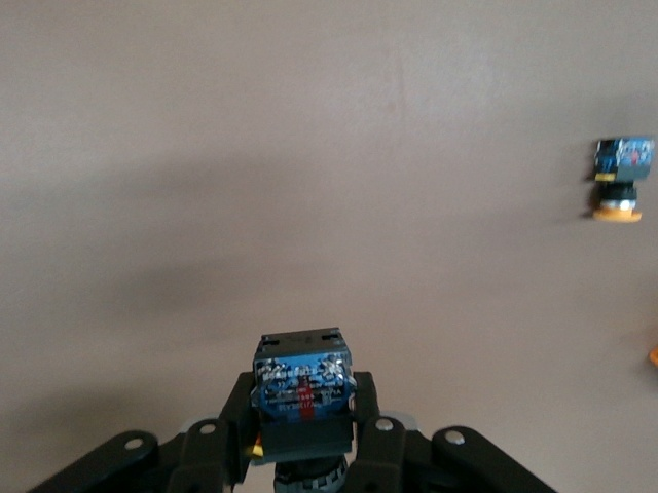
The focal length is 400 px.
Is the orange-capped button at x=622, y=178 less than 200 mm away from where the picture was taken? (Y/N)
N
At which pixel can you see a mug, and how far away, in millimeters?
I can't tell, because I don't see any mug.
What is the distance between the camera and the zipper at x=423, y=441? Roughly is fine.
I can't find the zipper in this picture.
